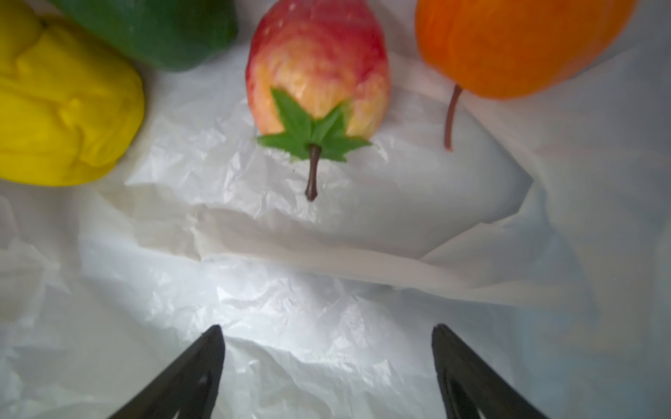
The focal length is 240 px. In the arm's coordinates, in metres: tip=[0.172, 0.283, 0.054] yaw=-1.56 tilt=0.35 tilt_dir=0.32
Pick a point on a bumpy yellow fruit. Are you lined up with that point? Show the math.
Bumpy yellow fruit: at (71, 86)
Where the gripper would land: (339, 286)
Error right in the image ~ -0.121 m
Error up in the image ~ 0.099 m
Image right, in the arm's axes = (cos(yaw), sin(yaw)) = (cos(-1.56), sin(-1.56)) = (0.011, -1.000)
Image up, in the arm's axes = (-sin(yaw), cos(yaw)) = (1.000, 0.011)
Move = error right * image right + error up * image up = -0.121 * (0.011, -1.000) + 0.099 * (1.000, 0.011) = (0.098, 0.122) m
Target = tip + move = (0.172, 0.283) + (0.098, 0.122) = (0.270, 0.405) m
Length of the move = sqrt(0.098**2 + 0.122**2) = 0.156 m
Lined up (within 0.02 m)? 0.156 >= 0.02, so no
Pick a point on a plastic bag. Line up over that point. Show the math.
Plastic bag: at (196, 237)
Where the gripper would land: (339, 286)
Error right in the image ~ -0.087 m
Error up in the image ~ 0.026 m
Image right, in the arm's axes = (cos(yaw), sin(yaw)) = (cos(-1.56), sin(-1.56)) = (0.011, -1.000)
Image up, in the arm's axes = (-sin(yaw), cos(yaw)) = (1.000, 0.011)
Move = error right * image right + error up * image up = -0.087 * (0.011, -1.000) + 0.026 * (1.000, 0.011) = (0.025, 0.087) m
Target = tip + move = (0.172, 0.283) + (0.025, 0.087) = (0.197, 0.370) m
Length of the move = sqrt(0.025**2 + 0.087**2) = 0.091 m
Already lined up (within 0.02 m)? 0.091 >= 0.02, so no
